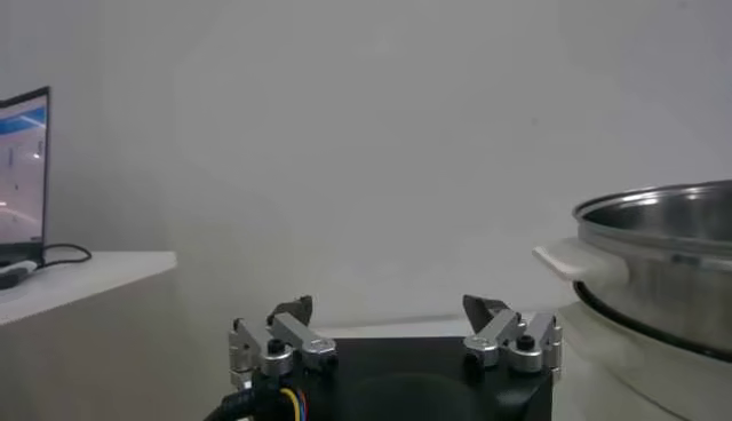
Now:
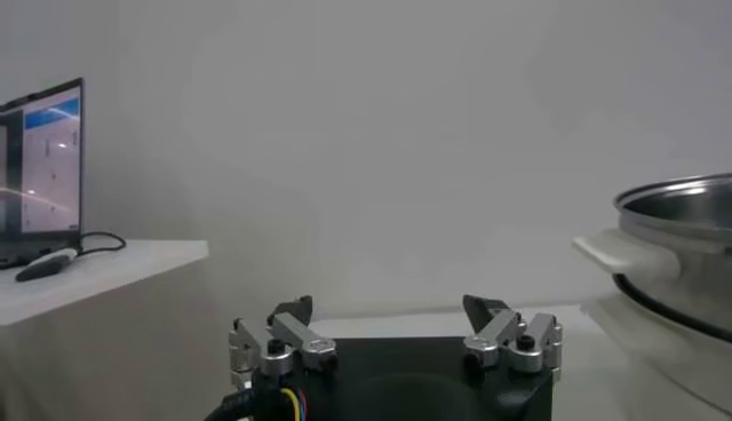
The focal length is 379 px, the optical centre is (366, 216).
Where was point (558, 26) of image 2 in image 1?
[525, 44]
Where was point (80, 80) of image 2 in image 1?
[47, 89]
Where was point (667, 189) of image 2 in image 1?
[623, 200]
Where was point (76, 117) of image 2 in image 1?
[42, 125]
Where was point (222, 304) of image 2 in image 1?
[195, 317]
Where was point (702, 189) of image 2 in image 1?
[655, 200]
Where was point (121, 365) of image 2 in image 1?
[88, 382]
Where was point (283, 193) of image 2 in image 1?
[257, 204]
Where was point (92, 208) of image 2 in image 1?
[59, 219]
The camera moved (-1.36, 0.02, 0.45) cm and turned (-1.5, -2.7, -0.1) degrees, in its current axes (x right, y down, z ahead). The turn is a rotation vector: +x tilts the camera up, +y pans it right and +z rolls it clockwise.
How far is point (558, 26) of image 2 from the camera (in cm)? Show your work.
Match in image 1: (525, 44)
Lens distortion: small
Without the rotation = (525, 44) rotated by (1.5, 2.7, 0.1) degrees = (549, 28)
Shift in x = 549 - 558 = -9 px, too small to triangulate
Depth ≈ 57.6 cm
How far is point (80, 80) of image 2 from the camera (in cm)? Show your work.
Match in image 1: (47, 89)
Lens distortion: small
Without the rotation = (47, 89) rotated by (1.5, 2.7, 0.1) degrees = (74, 82)
Shift in x = 74 - 80 = -6 px, too small to triangulate
Depth ≈ 57.0 cm
